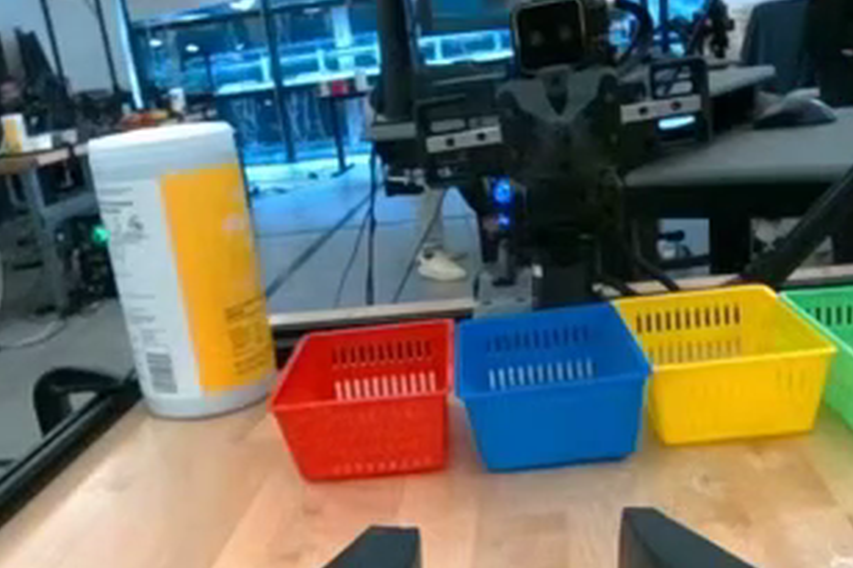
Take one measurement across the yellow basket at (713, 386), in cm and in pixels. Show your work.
Real size ≈ 10.0 cm
Opposite edges: (655, 371), (835, 353)
Size in the image = √((835 − 655)² + (371 − 353)²) = 181 px
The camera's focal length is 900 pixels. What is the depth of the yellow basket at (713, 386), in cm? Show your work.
Depth = focal length × real size ÷ size in the image = 900 × 10.0 ÷ 181 = 49.7 cm
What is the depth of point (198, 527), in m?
0.526
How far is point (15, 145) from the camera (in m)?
3.284
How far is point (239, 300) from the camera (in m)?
0.683
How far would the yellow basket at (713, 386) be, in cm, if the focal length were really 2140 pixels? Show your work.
Depth = focal length × real size ÷ size in the image = 2140 × 10.0 ÷ 181 = 118.2 cm
